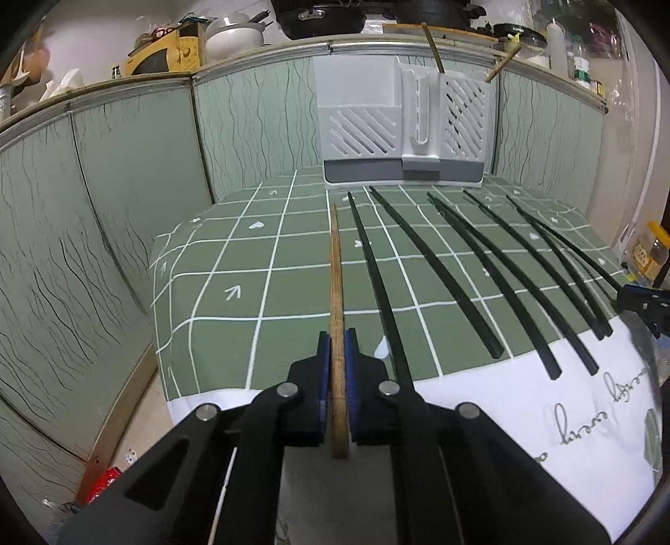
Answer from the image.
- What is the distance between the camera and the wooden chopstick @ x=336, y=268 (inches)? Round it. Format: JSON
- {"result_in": 7}
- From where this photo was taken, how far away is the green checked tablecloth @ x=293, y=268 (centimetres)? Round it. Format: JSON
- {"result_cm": 19}
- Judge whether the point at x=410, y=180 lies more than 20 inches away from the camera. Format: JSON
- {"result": false}
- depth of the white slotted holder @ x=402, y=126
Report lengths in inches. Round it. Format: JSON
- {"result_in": 11}
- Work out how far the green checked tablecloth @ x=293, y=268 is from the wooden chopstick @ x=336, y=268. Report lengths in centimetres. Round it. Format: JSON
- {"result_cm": 3}
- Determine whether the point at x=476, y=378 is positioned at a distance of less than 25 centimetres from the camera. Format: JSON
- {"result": true}
